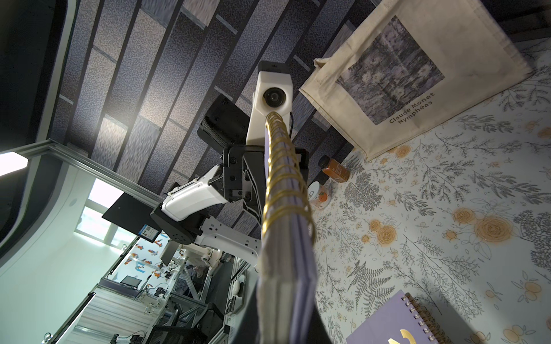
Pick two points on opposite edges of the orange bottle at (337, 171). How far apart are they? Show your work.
Real size ≈ 11.5 cm
Opposite edges: (320, 159), (348, 179)
Size in the image = √((348 - 320)² + (179 - 159)²) = 34 px
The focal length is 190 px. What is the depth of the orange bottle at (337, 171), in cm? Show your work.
Distance from the camera = focal length × real size / size in the image = 190 × 11.5 / 34 = 64.3 cm
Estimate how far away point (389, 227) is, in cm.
43.9
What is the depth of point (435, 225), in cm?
36.2
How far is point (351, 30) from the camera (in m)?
0.627
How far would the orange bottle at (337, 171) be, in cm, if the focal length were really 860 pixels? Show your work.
Distance from the camera = focal length × real size / size in the image = 860 × 11.5 / 34 = 290.9 cm
